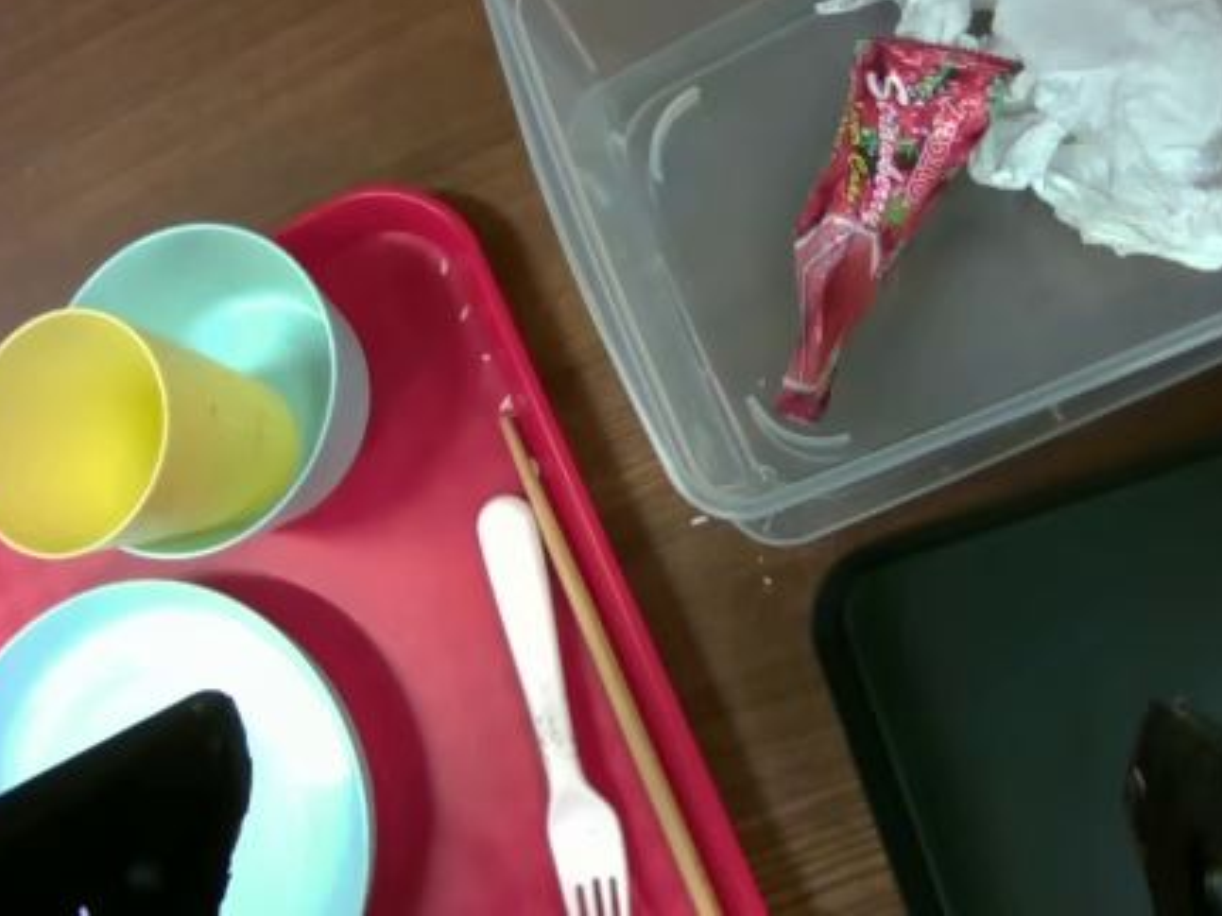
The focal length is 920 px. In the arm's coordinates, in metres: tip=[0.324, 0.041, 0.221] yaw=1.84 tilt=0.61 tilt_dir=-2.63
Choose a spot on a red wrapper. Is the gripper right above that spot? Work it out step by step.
Red wrapper: pixel (925, 83)
Spot straight below the gripper: (796, 610)
Error right in the image: about 0.047 m
Error up in the image: about 0.176 m
Image right, in the arm's axes = (cos(yaw), sin(yaw)) = (cos(1.84), sin(1.84)) = (-0.266, 0.964)
Image up, in the arm's axes = (-sin(yaw), cos(yaw)) = (-0.964, -0.266)
Move = error right * image right + error up * image up = 0.047 * (-0.266, 0.964) + 0.176 * (-0.964, -0.266) = (-0.182, -0.002) m
New position = tip + move = (0.324, 0.041) + (-0.182, -0.002) = (0.142, 0.039) m
Distance to move = sqrt((-0.182)^2 + (-0.002)^2) = 0.182 m
Lined up (within 0.02 m)? 0.182 >= 0.02, so no
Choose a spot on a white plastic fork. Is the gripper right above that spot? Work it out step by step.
White plastic fork: pixel (585, 820)
Spot straight below the gripper: (796, 610)
Error right in the image: about -0.071 m
Error up in the image: about -0.071 m
Image right, in the arm's axes = (cos(yaw), sin(yaw)) = (cos(1.84), sin(1.84)) = (-0.266, 0.964)
Image up, in the arm's axes = (-sin(yaw), cos(yaw)) = (-0.964, -0.266)
Move = error right * image right + error up * image up = -0.071 * (-0.266, 0.964) + (-0.071) * (-0.964, -0.266) = (0.087, -0.050) m
New position = tip + move = (0.324, 0.041) + (0.087, -0.050) = (0.411, -0.009) m
Distance to move = sqrt(0.087^2 + (-0.050)^2) = 0.100 m
Lined up (within 0.02 m)? 0.100 >= 0.02, so no
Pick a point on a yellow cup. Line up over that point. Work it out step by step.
Yellow cup: pixel (131, 443)
Spot straight below the gripper: (796, 610)
Error right in the image: about -0.233 m
Error up in the image: about 0.056 m
Image right, in the arm's axes = (cos(yaw), sin(yaw)) = (cos(1.84), sin(1.84)) = (-0.266, 0.964)
Image up, in the arm's axes = (-sin(yaw), cos(yaw)) = (-0.964, -0.266)
Move = error right * image right + error up * image up = -0.233 * (-0.266, 0.964) + 0.056 * (-0.964, -0.266) = (0.008, -0.240) m
New position = tip + move = (0.324, 0.041) + (0.008, -0.240) = (0.332, -0.199) m
Distance to move = sqrt(0.008^2 + (-0.240)^2) = 0.240 m
Lined up to begin with (within 0.02 m)? 0.240 >= 0.02, so no
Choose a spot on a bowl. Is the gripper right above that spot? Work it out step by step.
Bowl: pixel (205, 287)
Spot straight below the gripper: (796, 610)
Error right in the image: about -0.223 m
Error up in the image: about 0.119 m
Image right, in the arm's axes = (cos(yaw), sin(yaw)) = (cos(1.84), sin(1.84)) = (-0.266, 0.964)
Image up, in the arm's axes = (-sin(yaw), cos(yaw)) = (-0.964, -0.266)
Move = error right * image right + error up * image up = -0.223 * (-0.266, 0.964) + 0.119 * (-0.964, -0.266) = (-0.055, -0.247) m
New position = tip + move = (0.324, 0.041) + (-0.055, -0.247) = (0.269, -0.206) m
Distance to move = sqrt((-0.055)^2 + (-0.247)^2) = 0.253 m
Lined up (within 0.02 m)? 0.253 >= 0.02, so no
